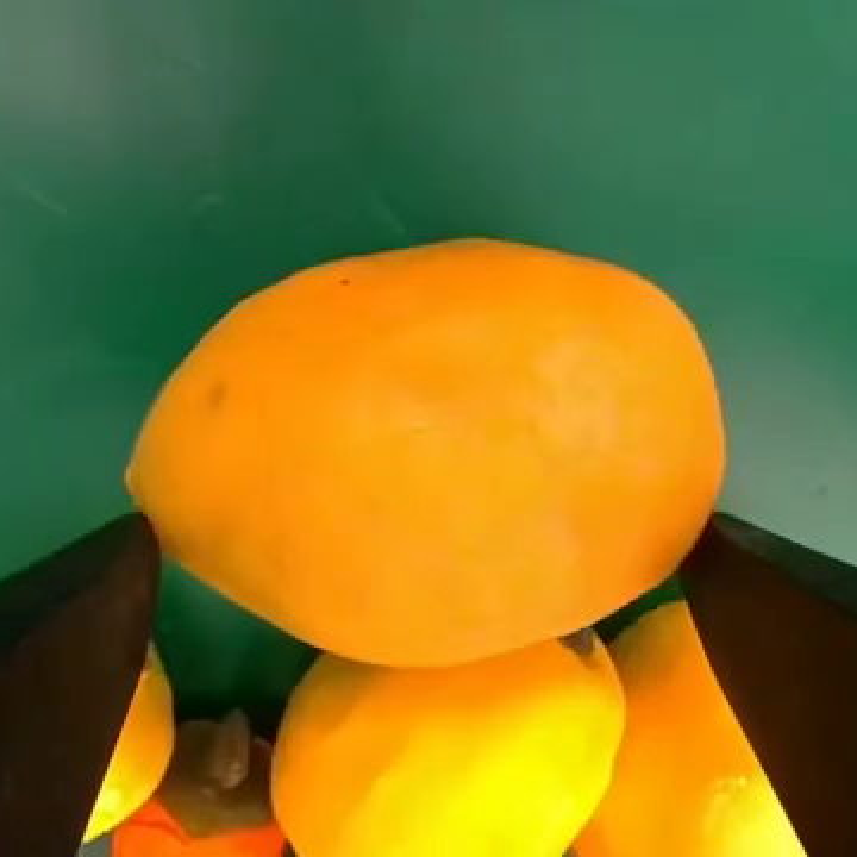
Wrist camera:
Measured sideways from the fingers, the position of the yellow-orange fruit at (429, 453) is 0.4 centimetres to the left.
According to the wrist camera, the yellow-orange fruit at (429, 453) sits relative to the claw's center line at 2.3 centimetres up.
